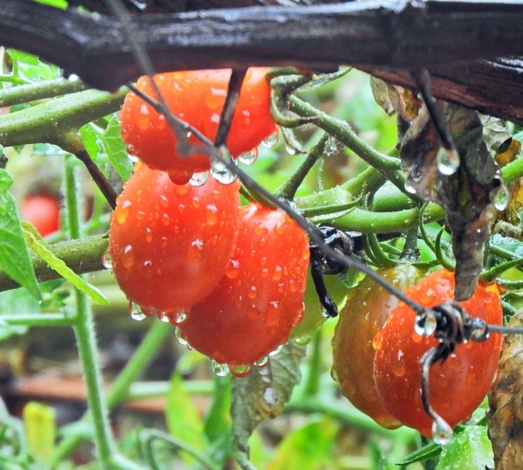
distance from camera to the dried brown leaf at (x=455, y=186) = 0.35 m
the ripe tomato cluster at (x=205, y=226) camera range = 0.38 m
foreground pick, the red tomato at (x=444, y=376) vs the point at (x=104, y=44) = the point at (x=104, y=44)
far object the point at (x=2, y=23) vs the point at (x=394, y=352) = the point at (x=394, y=352)
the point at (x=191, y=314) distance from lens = 0.40 m
